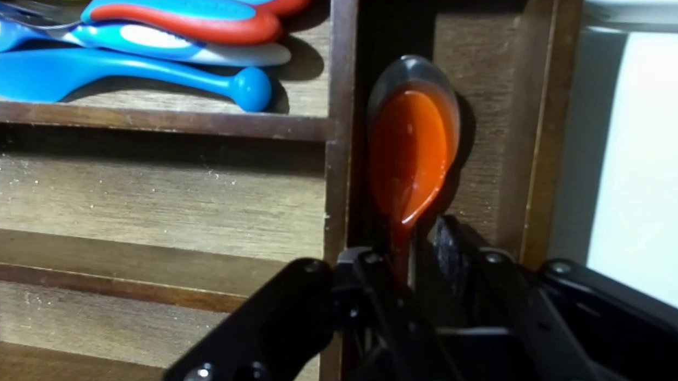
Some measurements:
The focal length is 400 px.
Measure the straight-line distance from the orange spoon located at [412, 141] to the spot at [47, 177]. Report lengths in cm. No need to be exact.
19 cm.
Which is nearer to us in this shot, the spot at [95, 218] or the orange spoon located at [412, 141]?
The orange spoon located at [412, 141].
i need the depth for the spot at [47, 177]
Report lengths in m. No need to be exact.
0.22 m.
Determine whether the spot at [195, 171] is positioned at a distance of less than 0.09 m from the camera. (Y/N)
N.
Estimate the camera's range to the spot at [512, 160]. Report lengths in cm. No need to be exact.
16 cm.
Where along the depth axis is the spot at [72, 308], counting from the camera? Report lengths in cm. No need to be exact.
23 cm.
